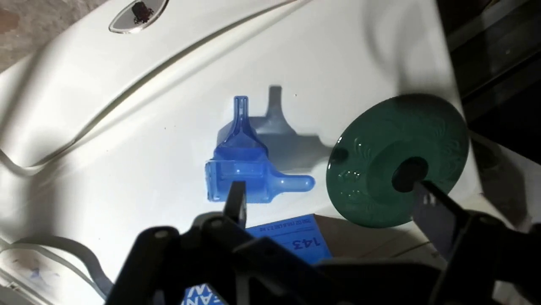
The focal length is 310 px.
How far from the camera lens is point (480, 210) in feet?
1.893

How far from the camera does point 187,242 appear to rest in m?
0.112

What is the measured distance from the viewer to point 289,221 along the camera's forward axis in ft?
1.671

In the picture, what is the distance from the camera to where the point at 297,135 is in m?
0.459

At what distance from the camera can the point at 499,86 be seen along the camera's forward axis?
1529mm

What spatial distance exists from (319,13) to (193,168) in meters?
0.269

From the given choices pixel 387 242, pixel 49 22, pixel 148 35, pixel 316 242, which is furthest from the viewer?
pixel 49 22

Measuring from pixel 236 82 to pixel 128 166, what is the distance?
19.1cm

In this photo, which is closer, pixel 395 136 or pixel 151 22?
pixel 151 22

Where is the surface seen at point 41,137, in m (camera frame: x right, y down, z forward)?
(-0.309, -0.022, 0.415)

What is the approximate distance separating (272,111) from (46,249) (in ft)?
1.257

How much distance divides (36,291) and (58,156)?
23.7 centimetres

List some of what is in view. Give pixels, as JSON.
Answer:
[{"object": "measuring cup", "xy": [239, 176]}]

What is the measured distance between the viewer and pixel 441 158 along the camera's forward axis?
511 millimetres

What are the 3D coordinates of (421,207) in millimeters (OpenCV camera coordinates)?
(73, 26, 152)

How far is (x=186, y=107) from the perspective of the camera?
410 mm

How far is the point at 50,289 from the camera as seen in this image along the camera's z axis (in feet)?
1.594

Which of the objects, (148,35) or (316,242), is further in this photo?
(316,242)
